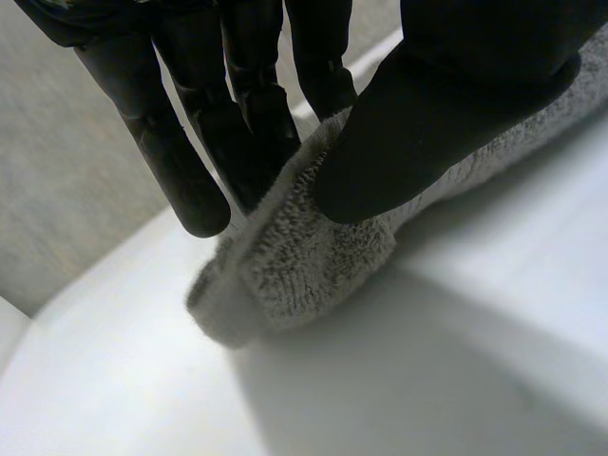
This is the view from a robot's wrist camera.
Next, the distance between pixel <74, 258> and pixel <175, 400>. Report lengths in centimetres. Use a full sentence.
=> Pixel <74, 258> and pixel <175, 400> sit about 44.2 cm from each other.
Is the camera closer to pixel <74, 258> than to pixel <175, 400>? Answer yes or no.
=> No
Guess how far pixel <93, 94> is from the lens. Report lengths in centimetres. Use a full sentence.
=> The distance from the camera to pixel <93, 94> is 52.1 cm.
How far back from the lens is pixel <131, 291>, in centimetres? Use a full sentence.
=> Measured from the camera, pixel <131, 291> is 39.4 cm away.
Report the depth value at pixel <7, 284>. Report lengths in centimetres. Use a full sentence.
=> The image puts pixel <7, 284> at a depth of 53.1 cm.
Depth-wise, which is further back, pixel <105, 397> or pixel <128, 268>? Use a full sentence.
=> Comparing pixel <128, 268> and pixel <105, 397>, the more distant object is pixel <128, 268>.
